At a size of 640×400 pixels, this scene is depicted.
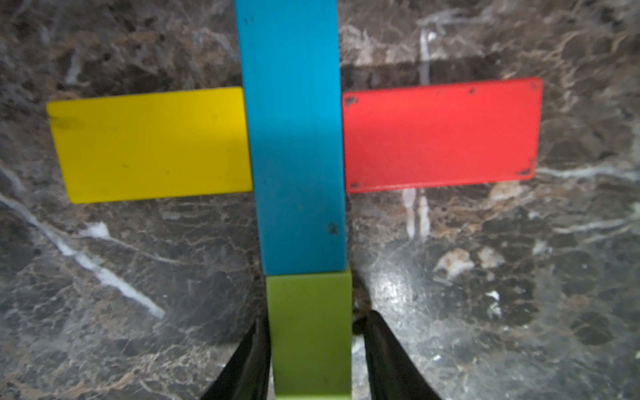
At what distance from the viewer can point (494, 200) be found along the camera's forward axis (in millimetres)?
88

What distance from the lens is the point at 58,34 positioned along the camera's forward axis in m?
0.078

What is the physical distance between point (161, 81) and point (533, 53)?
0.132 m

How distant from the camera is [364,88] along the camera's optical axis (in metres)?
0.081

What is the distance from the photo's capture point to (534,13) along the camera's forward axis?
77 mm

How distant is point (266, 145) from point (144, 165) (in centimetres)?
3.9

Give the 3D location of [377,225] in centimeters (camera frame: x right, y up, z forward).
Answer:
(2.5, -1.2, 8.9)

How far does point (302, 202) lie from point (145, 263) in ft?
0.237

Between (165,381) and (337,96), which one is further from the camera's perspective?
(165,381)

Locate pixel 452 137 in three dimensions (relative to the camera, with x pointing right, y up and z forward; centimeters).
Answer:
(4.2, 1.6, 6.9)

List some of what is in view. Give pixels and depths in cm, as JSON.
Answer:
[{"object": "yellow block", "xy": [149, 145], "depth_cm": 6.9}, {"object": "long blue stem", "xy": [295, 138], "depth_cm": 6.9}, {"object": "green block", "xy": [309, 346], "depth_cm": 8.1}, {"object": "red block", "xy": [439, 135], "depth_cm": 6.9}]

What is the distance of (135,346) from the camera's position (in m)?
0.098

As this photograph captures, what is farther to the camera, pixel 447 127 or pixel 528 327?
pixel 528 327

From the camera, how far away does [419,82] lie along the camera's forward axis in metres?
0.080

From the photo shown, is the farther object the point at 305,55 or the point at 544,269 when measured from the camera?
the point at 544,269

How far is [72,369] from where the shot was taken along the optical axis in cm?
10.0

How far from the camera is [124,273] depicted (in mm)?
92

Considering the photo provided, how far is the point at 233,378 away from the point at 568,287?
0.436 ft
